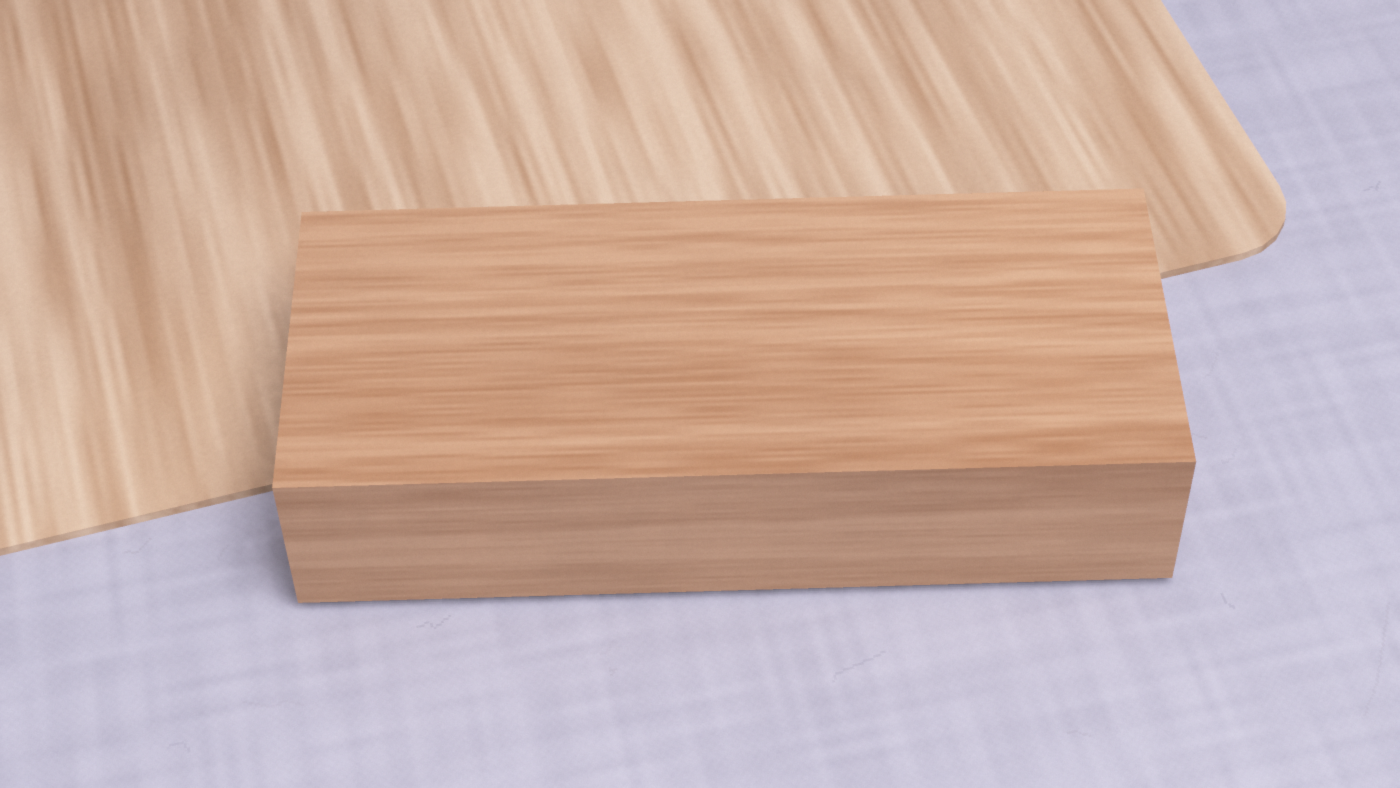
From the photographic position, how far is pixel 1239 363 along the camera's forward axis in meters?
0.37

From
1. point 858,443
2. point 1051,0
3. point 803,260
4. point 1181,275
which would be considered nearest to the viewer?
point 858,443

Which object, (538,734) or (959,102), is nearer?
(538,734)

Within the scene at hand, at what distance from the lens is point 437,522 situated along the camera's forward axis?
1.082ft

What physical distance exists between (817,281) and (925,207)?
0.02 m

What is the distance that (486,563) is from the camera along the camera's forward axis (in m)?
0.34

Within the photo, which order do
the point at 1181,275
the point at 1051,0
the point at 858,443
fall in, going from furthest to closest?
the point at 1051,0
the point at 1181,275
the point at 858,443

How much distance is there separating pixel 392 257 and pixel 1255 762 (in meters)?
0.13

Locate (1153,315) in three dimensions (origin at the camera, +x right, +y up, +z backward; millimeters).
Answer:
(60, 10, -341)

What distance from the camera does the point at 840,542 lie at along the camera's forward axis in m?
0.34

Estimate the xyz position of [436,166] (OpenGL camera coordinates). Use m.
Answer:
(-0.040, 0.035, -0.396)

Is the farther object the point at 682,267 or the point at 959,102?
the point at 959,102

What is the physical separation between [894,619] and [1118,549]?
31 mm

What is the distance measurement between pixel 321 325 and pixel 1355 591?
0.14 meters

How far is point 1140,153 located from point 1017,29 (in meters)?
0.03

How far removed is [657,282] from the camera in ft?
1.14

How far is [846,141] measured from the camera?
1.306ft

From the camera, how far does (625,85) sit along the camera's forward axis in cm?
40.7

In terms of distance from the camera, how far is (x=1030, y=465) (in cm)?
32.4

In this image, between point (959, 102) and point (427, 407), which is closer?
point (427, 407)

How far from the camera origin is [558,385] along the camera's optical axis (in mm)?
334

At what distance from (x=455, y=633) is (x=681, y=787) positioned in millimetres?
38

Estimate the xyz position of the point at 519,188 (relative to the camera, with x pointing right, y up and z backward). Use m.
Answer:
(-0.027, 0.031, -0.392)
